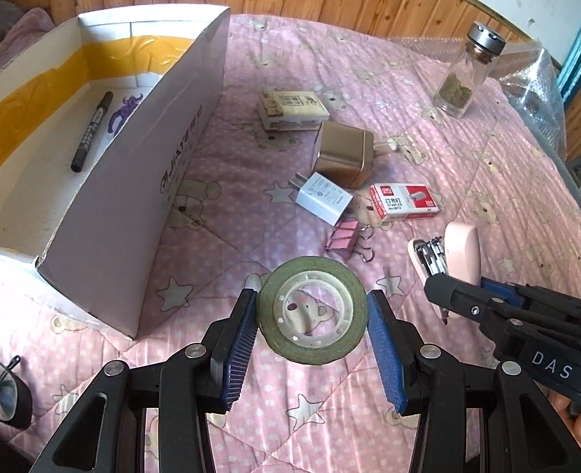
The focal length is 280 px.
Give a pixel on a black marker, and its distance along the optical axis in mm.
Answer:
[91,132], 249 mm

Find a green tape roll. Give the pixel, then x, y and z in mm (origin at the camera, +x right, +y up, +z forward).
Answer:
(311, 317), at (15, -61, 209)

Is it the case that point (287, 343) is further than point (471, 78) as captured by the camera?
No

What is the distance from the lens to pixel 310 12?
0.519 metres

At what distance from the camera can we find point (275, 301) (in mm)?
117

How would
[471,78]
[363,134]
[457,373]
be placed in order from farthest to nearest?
[471,78]
[363,134]
[457,373]

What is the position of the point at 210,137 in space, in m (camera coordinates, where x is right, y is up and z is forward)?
(-0.087, 0.105, 0.288)

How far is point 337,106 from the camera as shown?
0.358 metres

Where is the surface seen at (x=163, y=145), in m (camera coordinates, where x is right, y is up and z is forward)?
(-0.088, 0.061, 0.175)

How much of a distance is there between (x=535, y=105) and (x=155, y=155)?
103.4 centimetres

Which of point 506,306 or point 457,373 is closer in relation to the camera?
point 457,373

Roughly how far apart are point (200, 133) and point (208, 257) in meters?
0.139

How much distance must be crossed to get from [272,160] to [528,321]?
10.15 inches

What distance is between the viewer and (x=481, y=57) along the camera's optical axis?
328mm

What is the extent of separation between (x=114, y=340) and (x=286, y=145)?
251mm

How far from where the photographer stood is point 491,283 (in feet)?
0.495

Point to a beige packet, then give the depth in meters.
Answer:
(291, 109), 0.295 meters

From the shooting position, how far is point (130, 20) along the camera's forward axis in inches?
8.99

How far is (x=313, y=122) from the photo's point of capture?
0.311 m

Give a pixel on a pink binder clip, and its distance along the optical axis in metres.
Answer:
(346, 237), 0.237 metres

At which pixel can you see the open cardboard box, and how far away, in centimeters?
(139, 175), 14.8 centimeters

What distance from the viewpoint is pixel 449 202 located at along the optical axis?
30.2 centimetres
